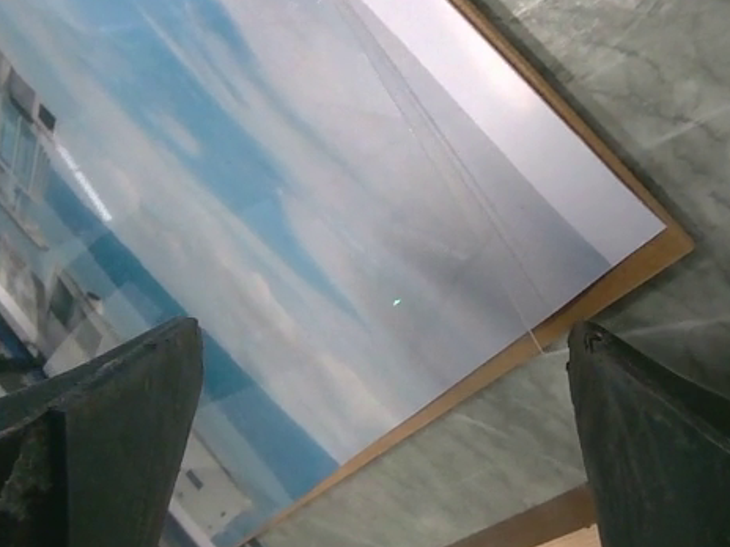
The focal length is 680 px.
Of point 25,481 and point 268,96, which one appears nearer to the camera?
point 25,481

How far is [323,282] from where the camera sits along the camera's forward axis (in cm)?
20.1

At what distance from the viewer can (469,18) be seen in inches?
5.30

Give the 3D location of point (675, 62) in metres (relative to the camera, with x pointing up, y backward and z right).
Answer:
(0.038, -0.117, 0.056)

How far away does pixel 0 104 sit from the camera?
27.1 cm

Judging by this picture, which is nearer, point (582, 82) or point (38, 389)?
point (38, 389)

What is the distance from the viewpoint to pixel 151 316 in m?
0.275

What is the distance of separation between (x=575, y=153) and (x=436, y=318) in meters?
0.064

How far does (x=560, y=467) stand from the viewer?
182 millimetres

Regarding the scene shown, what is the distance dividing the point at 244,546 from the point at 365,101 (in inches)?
9.81

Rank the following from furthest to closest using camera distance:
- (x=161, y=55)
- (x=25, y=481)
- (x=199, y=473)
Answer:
(x=199, y=473) → (x=161, y=55) → (x=25, y=481)

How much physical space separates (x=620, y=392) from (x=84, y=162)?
0.211 metres

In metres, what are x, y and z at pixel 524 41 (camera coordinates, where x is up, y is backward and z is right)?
(0.046, -0.133, 0.032)

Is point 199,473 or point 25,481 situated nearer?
point 25,481

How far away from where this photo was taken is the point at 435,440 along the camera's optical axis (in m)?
0.210

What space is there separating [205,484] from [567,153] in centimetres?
24.7

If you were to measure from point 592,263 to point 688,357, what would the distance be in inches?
1.17

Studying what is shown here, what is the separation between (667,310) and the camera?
141 mm

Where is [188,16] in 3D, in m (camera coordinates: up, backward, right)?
(0.069, -0.184, -0.047)

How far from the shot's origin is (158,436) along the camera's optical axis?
12.9 centimetres

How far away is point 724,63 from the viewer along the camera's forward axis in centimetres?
11.3

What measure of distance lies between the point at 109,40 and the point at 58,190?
85 millimetres

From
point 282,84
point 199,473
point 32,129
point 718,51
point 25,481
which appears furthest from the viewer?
point 199,473
